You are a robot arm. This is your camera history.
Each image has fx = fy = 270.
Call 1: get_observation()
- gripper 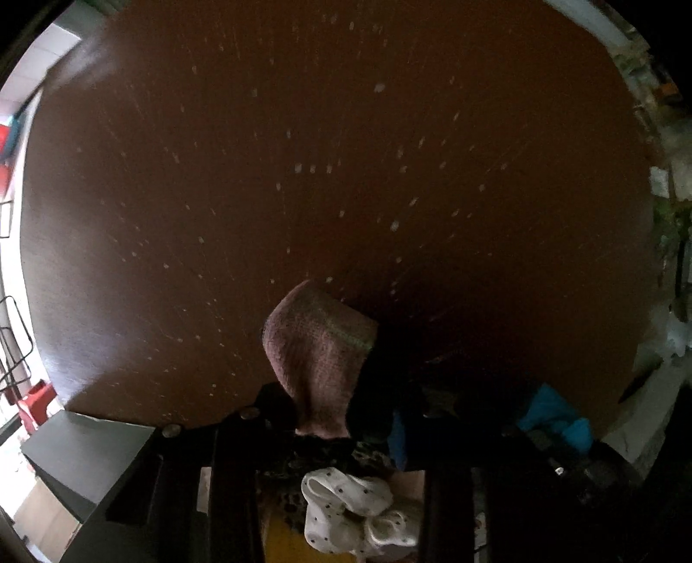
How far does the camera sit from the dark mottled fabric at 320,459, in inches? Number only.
5.8
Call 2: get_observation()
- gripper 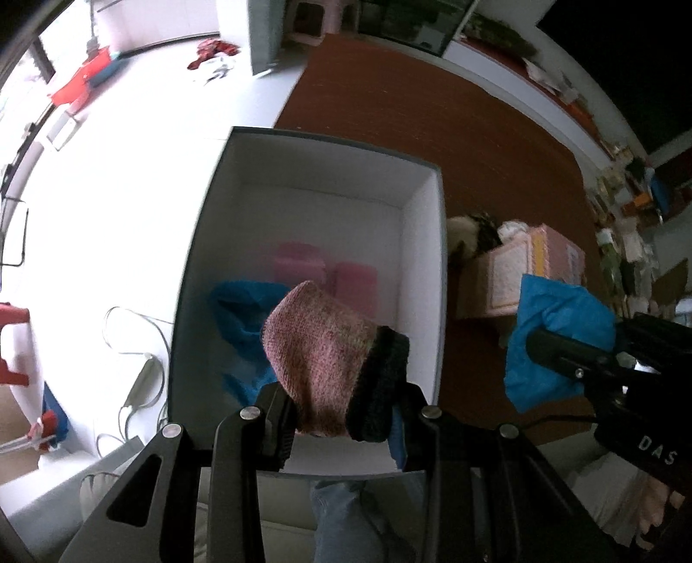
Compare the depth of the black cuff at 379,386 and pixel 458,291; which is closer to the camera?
black cuff at 379,386
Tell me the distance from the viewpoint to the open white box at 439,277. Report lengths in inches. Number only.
8.2
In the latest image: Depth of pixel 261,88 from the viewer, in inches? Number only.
37.0
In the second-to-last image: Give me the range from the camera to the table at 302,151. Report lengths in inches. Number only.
4.7
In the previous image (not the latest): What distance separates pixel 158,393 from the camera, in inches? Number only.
5.9
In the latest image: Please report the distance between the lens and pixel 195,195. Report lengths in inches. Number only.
32.5
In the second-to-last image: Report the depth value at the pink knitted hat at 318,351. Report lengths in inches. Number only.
3.8
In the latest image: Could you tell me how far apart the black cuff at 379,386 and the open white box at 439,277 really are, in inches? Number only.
5.8
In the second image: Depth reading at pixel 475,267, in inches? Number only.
11.0
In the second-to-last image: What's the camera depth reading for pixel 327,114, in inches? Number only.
4.5
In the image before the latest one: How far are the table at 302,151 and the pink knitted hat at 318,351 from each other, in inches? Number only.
3.8
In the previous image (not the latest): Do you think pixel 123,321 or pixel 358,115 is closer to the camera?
pixel 358,115
